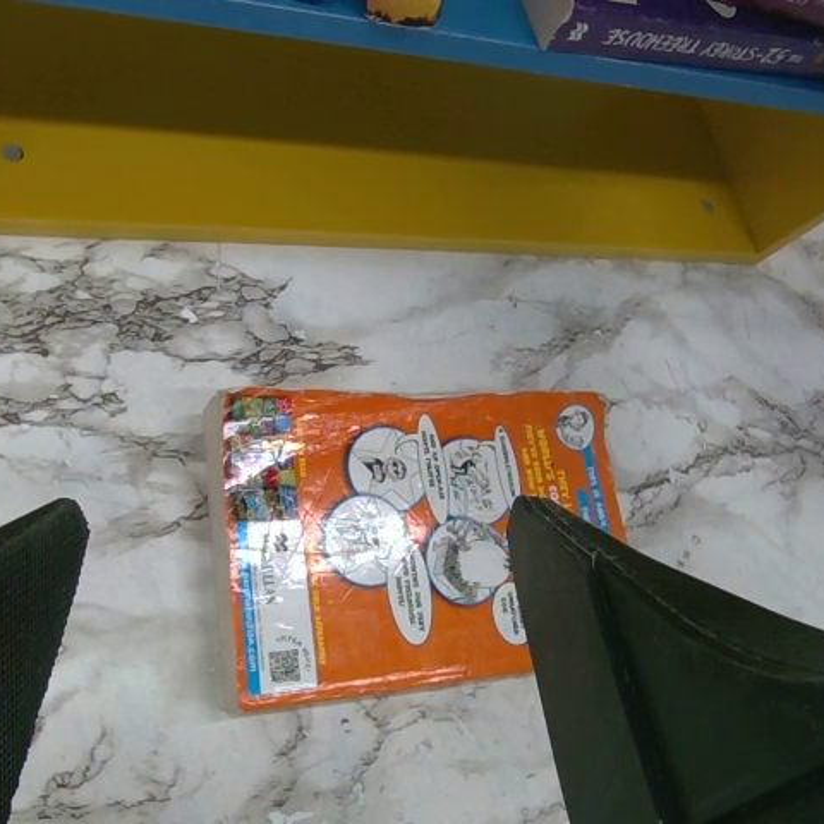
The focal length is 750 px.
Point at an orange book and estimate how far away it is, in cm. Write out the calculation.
Position in the image: (368, 484)
Opposite edges: (402, 397), (440, 683)
Span in the image = sqrt((440 - 402)**2 + (683 - 397)**2) = 289 px
Actual span ~ 12.5 cm
Depth = focal length * actual span / span in the image = 750 * 12.5 / 289 = 32.4 cm
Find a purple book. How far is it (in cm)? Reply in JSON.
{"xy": [781, 42], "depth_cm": 30.1}
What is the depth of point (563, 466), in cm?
36.2
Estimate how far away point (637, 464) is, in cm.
41.2
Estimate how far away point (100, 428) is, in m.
0.32
